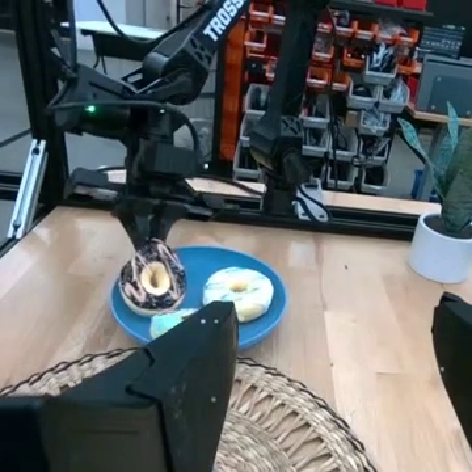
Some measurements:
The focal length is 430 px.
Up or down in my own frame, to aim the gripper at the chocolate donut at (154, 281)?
down
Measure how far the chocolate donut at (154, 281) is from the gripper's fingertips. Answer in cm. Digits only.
38.2
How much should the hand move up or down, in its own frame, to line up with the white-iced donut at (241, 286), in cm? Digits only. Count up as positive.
-16.7
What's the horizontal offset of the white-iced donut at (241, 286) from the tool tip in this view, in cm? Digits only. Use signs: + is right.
-7.2
